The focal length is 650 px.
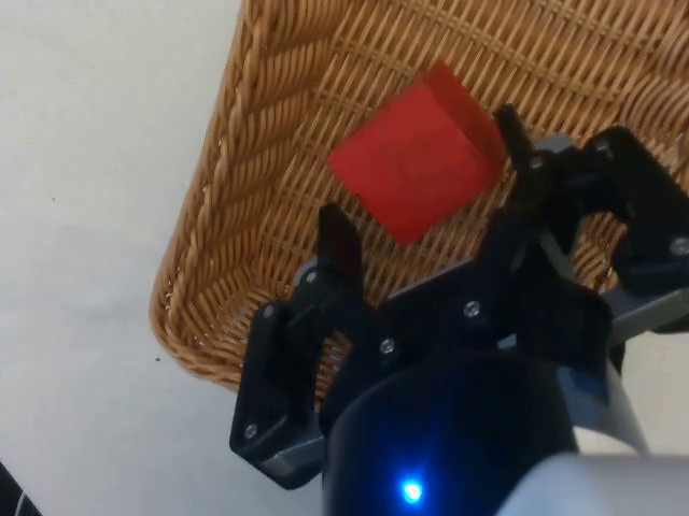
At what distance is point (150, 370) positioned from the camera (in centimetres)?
42.2

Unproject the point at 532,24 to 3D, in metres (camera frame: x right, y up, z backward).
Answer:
(0.081, 0.107, -0.287)

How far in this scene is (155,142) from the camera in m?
0.35

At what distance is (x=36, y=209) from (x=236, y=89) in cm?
19.3

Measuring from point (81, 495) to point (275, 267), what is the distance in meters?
0.26

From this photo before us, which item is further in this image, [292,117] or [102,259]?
[102,259]

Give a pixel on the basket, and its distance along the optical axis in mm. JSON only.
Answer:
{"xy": [220, 192], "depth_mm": 286}

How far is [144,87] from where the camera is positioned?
1.121 ft

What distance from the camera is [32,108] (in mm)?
359

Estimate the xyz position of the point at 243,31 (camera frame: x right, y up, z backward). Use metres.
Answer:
(-0.038, 0.088, -0.244)

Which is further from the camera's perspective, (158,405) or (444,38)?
(158,405)

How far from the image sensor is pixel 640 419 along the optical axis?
1.229 ft

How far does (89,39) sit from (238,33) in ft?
0.43

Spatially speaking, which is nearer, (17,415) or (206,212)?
(206,212)

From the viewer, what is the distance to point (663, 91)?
0.28 meters

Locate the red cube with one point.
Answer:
(417, 162)

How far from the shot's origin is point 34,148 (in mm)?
369

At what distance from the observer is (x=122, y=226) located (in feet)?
1.25

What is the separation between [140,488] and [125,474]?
0.049 feet
